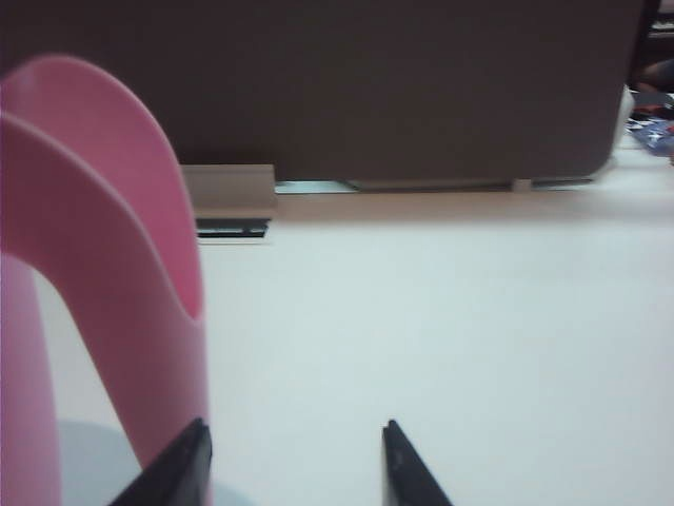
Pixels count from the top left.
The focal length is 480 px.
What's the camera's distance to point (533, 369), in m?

That's 0.328 meters.

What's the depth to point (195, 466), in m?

0.089 meters.

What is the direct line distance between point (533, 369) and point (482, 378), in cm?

approx 3.8 centimeters

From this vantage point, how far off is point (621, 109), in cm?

Approximately 59.7 centimeters.

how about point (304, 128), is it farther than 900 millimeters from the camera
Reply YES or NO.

NO

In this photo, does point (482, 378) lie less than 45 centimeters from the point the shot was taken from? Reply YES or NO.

YES

